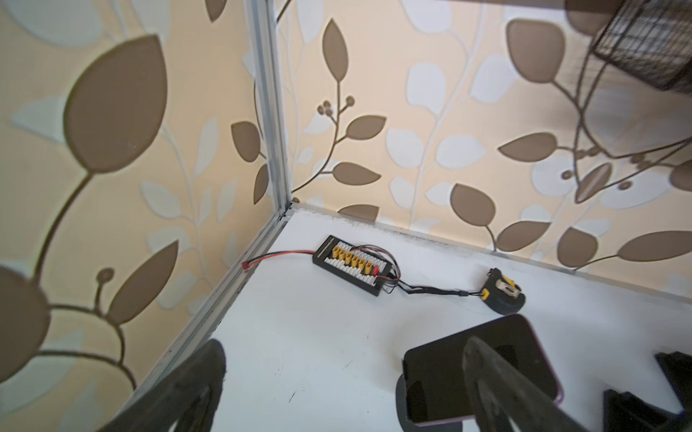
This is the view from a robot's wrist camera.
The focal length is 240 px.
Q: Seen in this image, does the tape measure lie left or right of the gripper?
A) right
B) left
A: A
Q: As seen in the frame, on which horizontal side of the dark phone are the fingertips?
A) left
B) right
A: A
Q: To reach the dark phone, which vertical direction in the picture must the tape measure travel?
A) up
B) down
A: B
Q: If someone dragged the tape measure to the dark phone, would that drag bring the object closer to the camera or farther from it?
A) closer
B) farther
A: A
